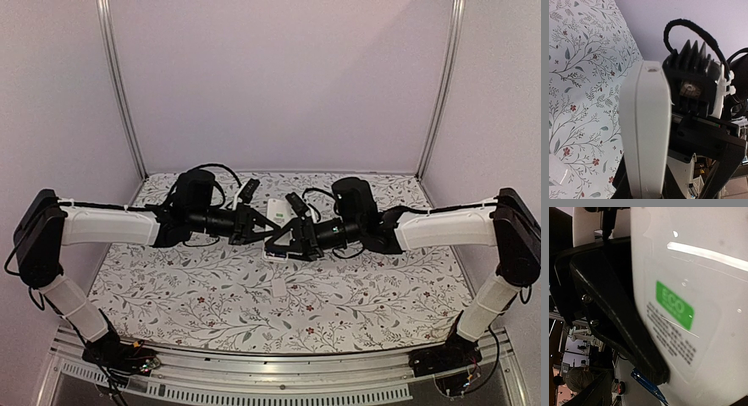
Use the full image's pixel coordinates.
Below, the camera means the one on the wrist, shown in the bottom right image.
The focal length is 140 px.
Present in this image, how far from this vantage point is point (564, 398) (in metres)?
2.419

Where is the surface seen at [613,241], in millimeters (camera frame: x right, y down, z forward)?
(-25, -45, 92)

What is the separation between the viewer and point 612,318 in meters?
0.063

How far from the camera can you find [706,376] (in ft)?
0.108

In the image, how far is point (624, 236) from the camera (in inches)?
4.23

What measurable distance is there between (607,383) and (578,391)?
112.18 inches

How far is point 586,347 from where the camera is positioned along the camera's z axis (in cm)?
351.6

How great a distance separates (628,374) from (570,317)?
1.975ft

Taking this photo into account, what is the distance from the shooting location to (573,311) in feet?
0.347

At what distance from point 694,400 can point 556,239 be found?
17.2 centimetres

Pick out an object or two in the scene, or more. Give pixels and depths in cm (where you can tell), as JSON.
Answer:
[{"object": "blue battery", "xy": [647, 384]}, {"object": "green sticker", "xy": [674, 305], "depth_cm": 3.5}]

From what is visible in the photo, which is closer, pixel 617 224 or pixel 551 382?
pixel 617 224

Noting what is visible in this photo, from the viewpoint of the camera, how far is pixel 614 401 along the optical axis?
70.6 centimetres

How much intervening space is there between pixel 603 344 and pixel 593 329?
1322mm

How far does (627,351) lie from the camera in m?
0.070

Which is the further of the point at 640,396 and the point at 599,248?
the point at 640,396

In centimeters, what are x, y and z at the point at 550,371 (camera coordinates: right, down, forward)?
(-272.3, 177.1, 309.4)

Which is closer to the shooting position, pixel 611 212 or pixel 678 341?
pixel 678 341
